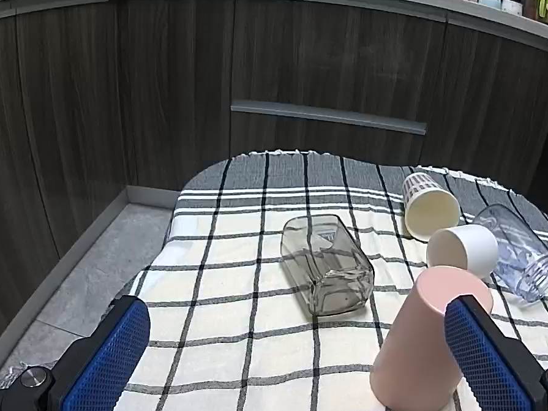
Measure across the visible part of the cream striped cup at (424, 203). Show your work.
Physical size ~ 6.4 cm
Endpoints: (403, 215), (448, 191)
Size in the image = sqrt((448 - 403)**2 + (215 - 191)**2) = 51 px
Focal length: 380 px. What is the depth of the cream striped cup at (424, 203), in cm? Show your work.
Depth = focal length * physical size / size in the image = 380 * 6.4 / 51 = 47.7 cm
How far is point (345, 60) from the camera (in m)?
1.011
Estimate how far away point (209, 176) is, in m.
0.571
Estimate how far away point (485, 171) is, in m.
1.123
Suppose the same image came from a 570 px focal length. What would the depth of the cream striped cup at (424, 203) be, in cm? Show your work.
Depth = focal length * physical size / size in the image = 570 * 6.4 / 51 = 71.5 cm
